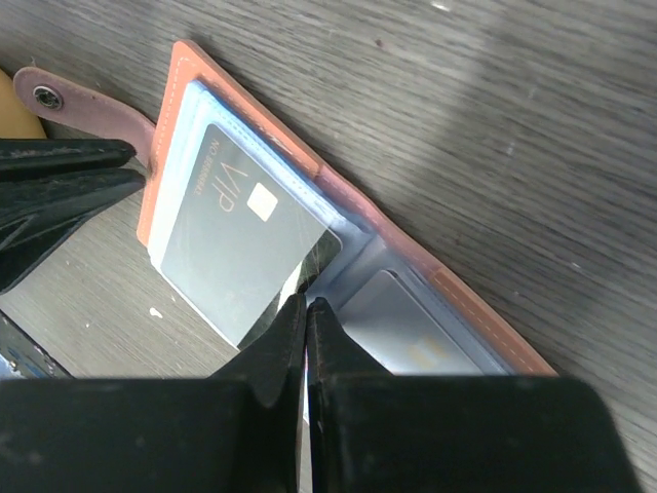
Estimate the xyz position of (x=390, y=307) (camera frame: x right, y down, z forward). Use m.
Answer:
(0.018, 0.018, 0.130)

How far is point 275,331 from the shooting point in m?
0.109

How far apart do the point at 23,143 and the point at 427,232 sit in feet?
0.423

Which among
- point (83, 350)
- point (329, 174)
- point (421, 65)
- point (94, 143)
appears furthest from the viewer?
point (83, 350)

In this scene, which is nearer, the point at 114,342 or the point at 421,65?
the point at 421,65

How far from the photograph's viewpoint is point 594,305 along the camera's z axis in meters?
0.105

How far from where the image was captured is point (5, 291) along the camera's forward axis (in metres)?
0.168

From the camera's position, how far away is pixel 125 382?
0.034 meters

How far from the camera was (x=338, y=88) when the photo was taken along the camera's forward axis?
11.4 cm

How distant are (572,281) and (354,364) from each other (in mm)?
57

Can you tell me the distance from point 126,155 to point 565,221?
14.2 centimetres

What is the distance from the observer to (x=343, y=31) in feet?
0.349

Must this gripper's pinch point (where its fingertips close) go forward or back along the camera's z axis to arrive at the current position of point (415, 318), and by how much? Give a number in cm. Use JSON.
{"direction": "back", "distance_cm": 2.2}

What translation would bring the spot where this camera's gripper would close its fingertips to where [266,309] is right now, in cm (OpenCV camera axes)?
(-1.4, 0.3, 0.9)

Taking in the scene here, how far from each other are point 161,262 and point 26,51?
10.8 centimetres

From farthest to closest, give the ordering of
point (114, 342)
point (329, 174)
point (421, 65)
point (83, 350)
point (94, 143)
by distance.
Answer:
point (83, 350) → point (114, 342) → point (94, 143) → point (329, 174) → point (421, 65)

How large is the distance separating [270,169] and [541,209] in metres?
0.071

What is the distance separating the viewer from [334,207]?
0.122 m

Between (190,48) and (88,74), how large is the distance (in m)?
0.069

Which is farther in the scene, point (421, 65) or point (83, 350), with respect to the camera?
point (83, 350)

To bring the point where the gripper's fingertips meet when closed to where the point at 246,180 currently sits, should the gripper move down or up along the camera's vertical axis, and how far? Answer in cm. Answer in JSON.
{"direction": "up", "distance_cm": 4.0}

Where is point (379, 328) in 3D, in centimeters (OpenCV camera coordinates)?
(1.5, 2.5, 13.6)

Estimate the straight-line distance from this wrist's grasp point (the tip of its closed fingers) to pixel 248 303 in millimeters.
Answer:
25

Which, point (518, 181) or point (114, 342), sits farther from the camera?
point (114, 342)

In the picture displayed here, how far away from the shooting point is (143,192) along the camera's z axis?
186mm

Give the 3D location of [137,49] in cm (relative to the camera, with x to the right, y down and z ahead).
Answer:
(-6.5, -6.6, 14.8)

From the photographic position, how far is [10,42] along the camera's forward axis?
0.188 m
